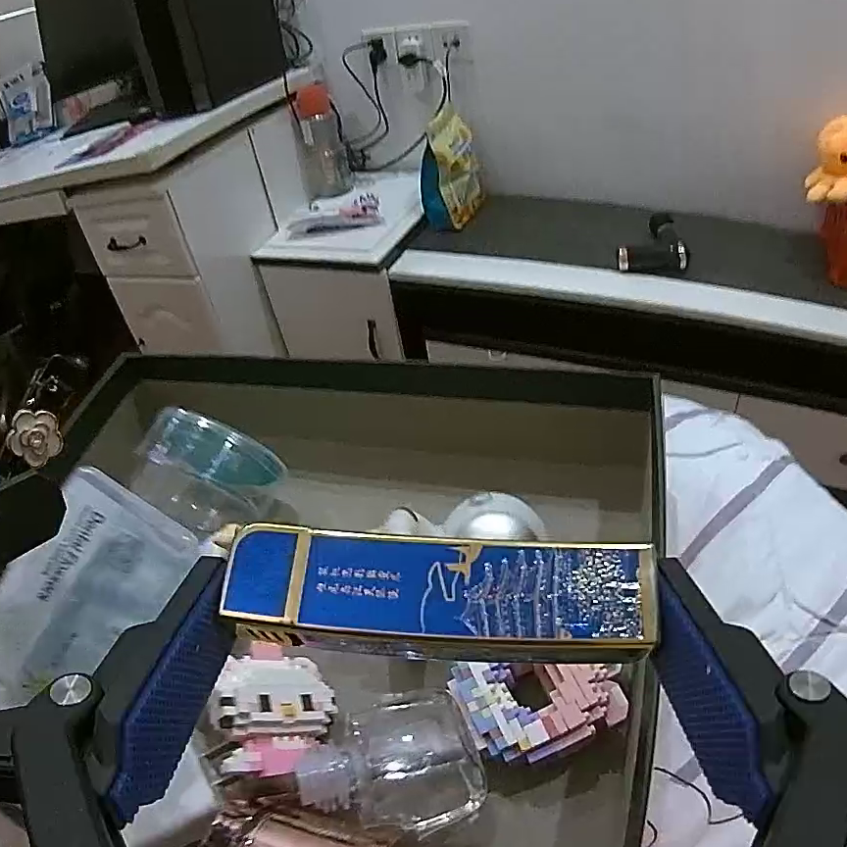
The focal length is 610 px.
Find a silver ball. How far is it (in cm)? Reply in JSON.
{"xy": [495, 518], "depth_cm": 20.5}
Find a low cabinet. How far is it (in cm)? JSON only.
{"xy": [691, 297], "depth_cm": 88.5}
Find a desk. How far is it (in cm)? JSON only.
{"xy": [103, 170], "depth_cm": 91.6}
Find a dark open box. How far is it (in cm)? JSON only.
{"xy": [642, 719], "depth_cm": 14.8}
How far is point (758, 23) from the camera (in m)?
0.80
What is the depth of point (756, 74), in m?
0.87
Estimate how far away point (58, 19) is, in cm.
113.1
